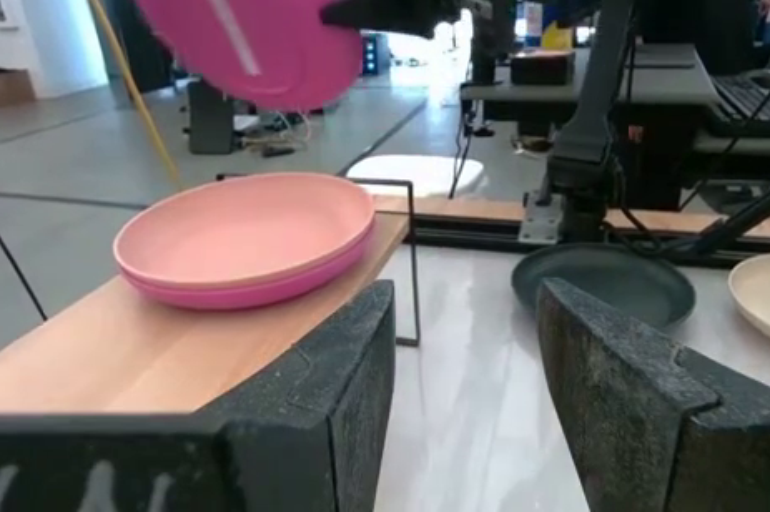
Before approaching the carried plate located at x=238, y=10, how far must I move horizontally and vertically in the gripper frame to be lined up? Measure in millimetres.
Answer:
To line the gripper up with the carried plate located at x=238, y=10 in its own frame, it should move 138 mm left and 63 mm up.
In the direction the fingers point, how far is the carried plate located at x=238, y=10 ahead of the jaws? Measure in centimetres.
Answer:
The carried plate located at x=238, y=10: 30.2 cm.
